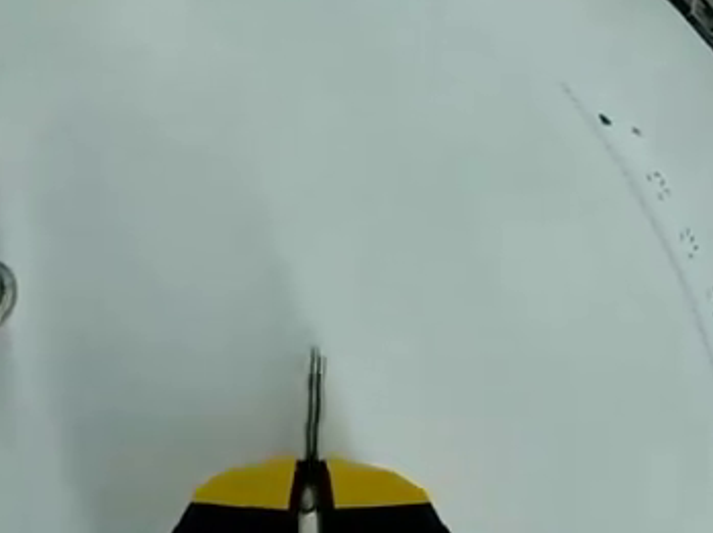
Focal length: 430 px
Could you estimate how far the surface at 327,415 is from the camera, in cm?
The surface at 327,415 sits about 13.0 centimeters away.
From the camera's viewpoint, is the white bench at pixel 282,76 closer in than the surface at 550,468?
No.
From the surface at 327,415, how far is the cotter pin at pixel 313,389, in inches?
About 0.4 inches apart.
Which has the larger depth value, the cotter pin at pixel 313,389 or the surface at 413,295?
My answer is the surface at 413,295.
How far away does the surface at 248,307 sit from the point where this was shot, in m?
It's 0.137 meters away.
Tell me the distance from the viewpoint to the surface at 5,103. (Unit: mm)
Close to 142 millimeters.
